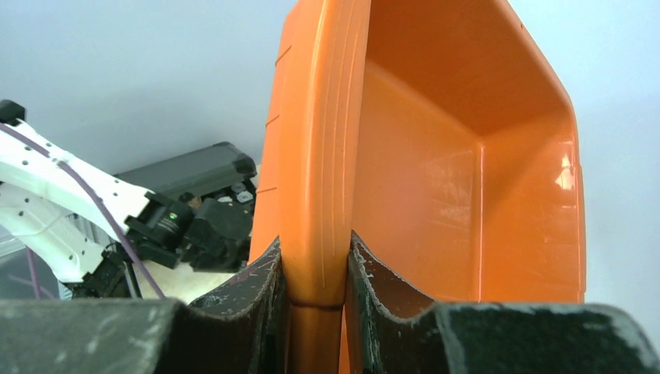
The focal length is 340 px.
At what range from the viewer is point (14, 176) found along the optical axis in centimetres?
38.9

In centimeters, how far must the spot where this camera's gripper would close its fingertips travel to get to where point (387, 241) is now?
12.4

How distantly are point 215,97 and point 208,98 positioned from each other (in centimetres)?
1.7

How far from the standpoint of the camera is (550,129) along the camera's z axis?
36.4cm

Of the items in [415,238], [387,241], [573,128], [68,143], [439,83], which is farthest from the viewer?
[68,143]

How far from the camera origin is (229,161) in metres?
0.771

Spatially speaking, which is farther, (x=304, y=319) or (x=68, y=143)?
(x=68, y=143)

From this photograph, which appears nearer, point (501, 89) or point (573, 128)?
point (501, 89)

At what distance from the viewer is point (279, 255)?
0.108 meters

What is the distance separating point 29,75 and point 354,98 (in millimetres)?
781

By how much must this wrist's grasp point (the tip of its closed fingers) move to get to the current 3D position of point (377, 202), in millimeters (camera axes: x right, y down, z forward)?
(40, -10, 114)

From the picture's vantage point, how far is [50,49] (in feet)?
2.027

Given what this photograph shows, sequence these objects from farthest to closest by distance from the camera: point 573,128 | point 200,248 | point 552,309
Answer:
point 200,248, point 573,128, point 552,309

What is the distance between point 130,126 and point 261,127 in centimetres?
34.8

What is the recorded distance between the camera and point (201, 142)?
0.917 m

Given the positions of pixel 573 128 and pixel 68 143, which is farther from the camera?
pixel 68 143

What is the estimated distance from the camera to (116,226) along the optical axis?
0.417 metres

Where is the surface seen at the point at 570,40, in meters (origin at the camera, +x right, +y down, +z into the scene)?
(0.395, -0.243, 0.545)

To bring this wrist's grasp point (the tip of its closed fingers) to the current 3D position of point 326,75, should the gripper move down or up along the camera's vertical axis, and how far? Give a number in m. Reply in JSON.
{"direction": "up", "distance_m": 0.059}

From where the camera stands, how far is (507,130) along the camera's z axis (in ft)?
1.251

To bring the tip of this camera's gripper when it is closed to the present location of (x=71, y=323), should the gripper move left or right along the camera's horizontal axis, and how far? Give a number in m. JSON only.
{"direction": "left", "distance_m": 0.022}

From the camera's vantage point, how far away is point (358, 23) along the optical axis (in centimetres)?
12.8

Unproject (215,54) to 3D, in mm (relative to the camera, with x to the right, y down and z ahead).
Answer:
(-274, -320, 797)

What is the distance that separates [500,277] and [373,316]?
0.328 m

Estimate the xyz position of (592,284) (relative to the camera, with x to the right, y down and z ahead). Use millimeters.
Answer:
(514, 185, 651)

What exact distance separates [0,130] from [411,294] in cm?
50.5

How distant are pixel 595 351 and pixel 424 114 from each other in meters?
0.309
